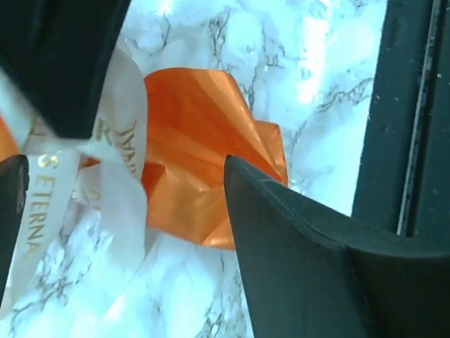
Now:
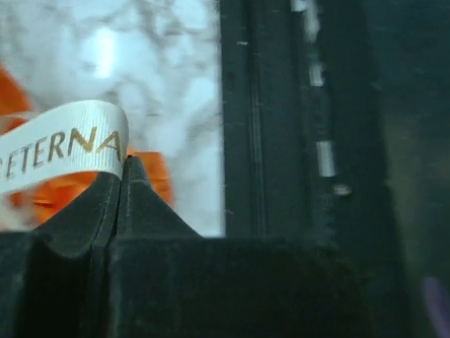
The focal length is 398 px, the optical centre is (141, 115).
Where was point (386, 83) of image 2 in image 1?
out of view
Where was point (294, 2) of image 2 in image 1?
out of view
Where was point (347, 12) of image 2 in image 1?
out of view
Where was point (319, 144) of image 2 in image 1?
out of view
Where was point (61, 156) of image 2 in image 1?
moved
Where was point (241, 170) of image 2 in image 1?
[388, 167]
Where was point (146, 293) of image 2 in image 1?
on the gripper
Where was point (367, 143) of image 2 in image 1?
out of view
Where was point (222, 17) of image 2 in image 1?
out of view
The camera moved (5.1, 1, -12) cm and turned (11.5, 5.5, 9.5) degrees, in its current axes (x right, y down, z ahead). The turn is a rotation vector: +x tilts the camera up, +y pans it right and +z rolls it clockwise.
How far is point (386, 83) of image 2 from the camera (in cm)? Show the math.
Same point in image 1: out of view, so can't triangulate
Estimated depth ~ 40.7 cm
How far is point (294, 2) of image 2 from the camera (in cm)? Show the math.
Same point in image 1: out of view, so can't triangulate
Estimated depth ~ 44.2 cm
